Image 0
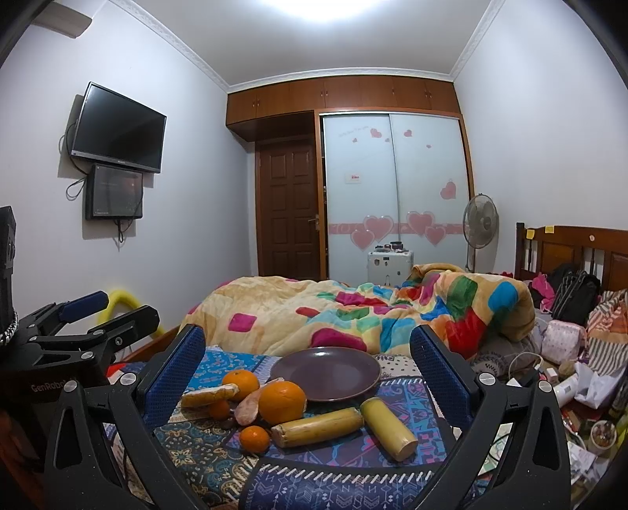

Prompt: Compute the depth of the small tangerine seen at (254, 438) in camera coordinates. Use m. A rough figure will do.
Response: 0.2 meters

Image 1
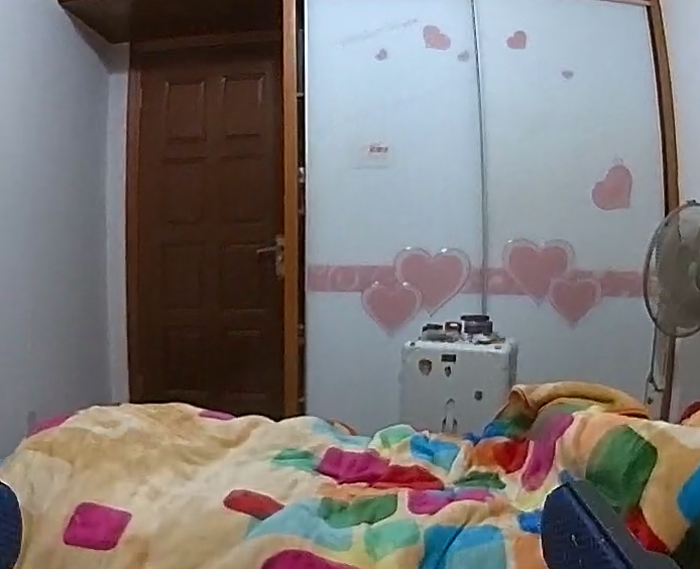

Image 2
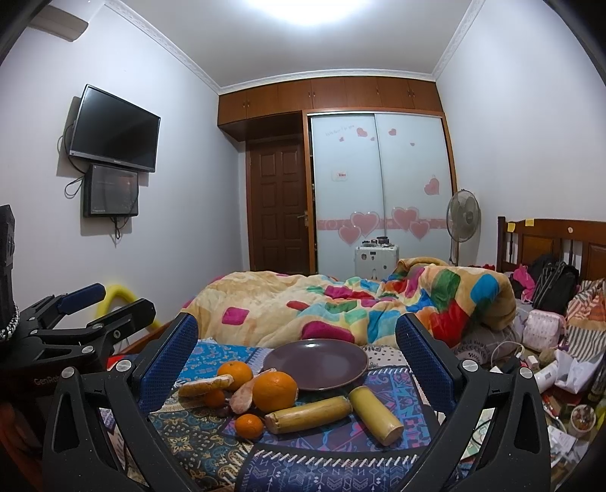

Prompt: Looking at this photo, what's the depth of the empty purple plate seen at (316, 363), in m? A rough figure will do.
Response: 0.4 meters

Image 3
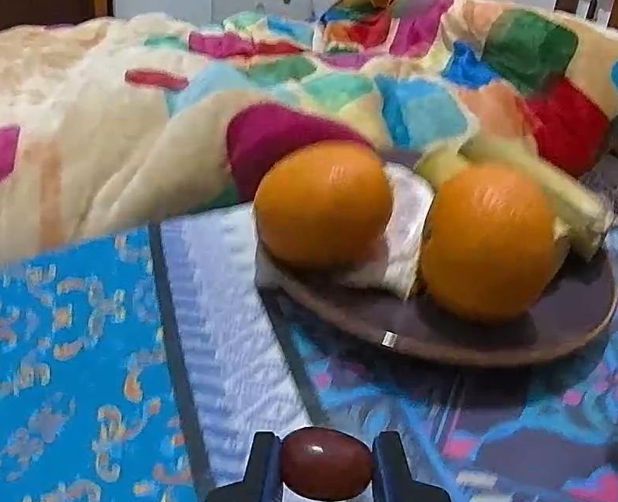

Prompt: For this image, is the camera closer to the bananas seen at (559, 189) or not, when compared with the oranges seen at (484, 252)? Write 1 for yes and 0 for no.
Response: 0

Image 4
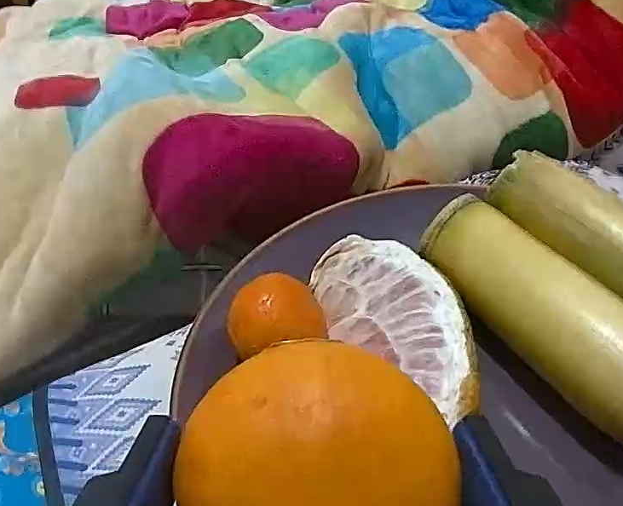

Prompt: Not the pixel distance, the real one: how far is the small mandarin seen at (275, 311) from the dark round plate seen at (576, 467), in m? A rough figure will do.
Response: 0.1 meters

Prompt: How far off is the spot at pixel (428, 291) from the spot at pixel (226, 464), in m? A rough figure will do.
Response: 0.1 meters

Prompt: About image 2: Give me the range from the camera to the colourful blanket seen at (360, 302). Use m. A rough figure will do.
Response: 0.9 meters

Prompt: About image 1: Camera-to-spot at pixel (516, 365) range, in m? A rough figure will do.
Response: 2.1 meters

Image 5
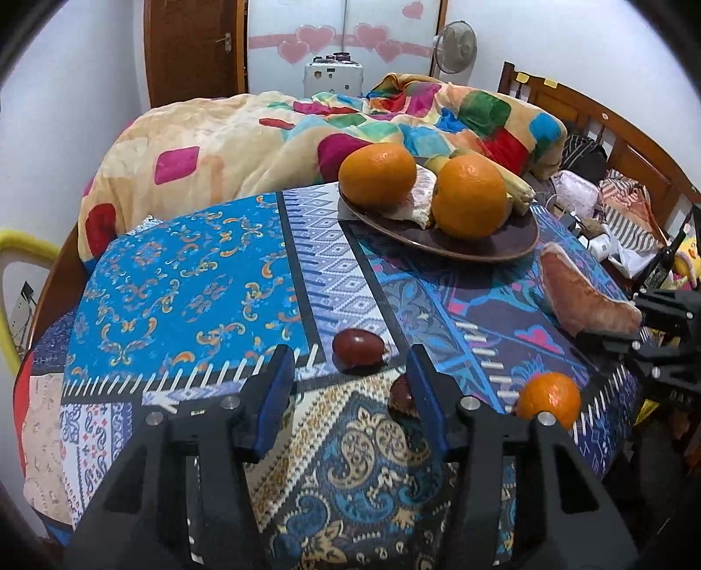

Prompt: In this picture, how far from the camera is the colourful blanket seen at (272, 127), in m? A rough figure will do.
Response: 0.5 meters

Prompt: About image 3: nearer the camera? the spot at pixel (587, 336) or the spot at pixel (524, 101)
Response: the spot at pixel (587, 336)

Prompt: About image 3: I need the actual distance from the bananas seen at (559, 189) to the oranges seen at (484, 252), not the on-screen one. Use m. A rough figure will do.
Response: 0.1 meters

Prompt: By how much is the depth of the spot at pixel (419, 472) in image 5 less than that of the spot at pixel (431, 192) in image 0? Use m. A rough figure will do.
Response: 1.9 meters

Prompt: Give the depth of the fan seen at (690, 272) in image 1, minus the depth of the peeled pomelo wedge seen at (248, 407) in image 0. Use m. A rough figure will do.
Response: 1.5 meters

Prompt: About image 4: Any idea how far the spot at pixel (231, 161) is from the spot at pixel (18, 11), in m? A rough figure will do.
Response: 0.6 meters

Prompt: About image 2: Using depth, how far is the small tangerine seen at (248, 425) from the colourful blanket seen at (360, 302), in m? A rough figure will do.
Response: 0.7 meters

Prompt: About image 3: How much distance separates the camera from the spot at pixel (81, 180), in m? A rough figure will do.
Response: 0.4 meters

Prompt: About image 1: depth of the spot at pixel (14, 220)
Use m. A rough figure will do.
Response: 2.1 meters

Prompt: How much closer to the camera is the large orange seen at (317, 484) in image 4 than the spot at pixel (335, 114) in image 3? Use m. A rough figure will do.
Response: 0.4 meters

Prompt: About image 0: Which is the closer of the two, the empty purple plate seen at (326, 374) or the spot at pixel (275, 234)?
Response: the empty purple plate seen at (326, 374)

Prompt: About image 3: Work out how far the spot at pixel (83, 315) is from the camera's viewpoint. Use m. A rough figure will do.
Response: 0.2 meters

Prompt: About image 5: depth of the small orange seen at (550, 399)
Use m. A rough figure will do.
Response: 0.1 meters

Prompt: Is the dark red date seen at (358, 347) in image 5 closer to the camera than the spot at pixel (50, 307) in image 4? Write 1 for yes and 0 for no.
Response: 1

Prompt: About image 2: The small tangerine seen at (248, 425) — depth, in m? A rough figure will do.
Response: 0.2 meters

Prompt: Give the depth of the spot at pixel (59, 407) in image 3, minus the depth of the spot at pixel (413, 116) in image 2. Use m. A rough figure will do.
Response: -1.8 meters

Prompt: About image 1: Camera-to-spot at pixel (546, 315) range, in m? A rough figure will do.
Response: 2.3 meters

